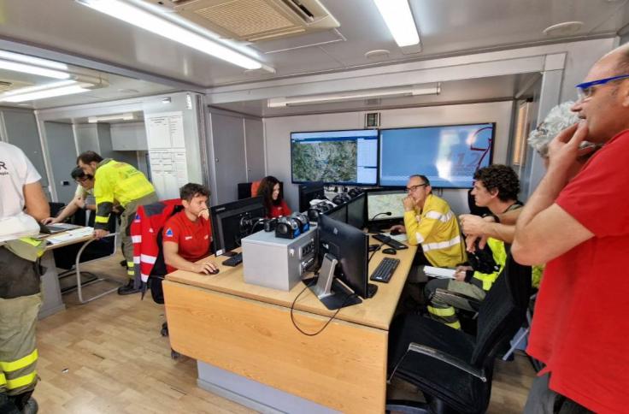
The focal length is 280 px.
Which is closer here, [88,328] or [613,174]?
[613,174]

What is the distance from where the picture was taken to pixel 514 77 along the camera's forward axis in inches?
100

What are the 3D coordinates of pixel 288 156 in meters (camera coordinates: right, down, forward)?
(-0.43, -0.83, 4.73)

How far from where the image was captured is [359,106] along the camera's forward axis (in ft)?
12.8

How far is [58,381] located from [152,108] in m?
3.15

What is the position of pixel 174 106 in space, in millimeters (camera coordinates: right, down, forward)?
(-1791, -1287, 3635)

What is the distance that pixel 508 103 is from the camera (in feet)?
11.2

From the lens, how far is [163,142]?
3.81 metres

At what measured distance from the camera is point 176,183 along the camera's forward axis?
12.7 ft

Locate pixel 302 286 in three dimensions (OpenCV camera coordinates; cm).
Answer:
(-7, 45, 162)

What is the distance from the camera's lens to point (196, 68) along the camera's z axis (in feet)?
9.34

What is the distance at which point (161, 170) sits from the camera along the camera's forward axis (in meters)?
3.92

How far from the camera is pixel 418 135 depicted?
3805 millimetres

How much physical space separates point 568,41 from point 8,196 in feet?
12.9

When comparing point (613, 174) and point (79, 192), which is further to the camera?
point (79, 192)

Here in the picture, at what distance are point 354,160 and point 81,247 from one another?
11.5 ft

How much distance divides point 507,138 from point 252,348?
12.0 feet

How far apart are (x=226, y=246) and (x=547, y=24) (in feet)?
8.91

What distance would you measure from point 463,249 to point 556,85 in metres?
1.50

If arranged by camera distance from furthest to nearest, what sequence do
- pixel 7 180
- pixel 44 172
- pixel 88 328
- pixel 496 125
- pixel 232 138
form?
pixel 44 172
pixel 232 138
pixel 496 125
pixel 88 328
pixel 7 180

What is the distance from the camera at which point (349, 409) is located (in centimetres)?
141

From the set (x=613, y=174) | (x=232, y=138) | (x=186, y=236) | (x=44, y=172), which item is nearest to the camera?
(x=613, y=174)

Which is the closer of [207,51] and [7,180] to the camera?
[7,180]
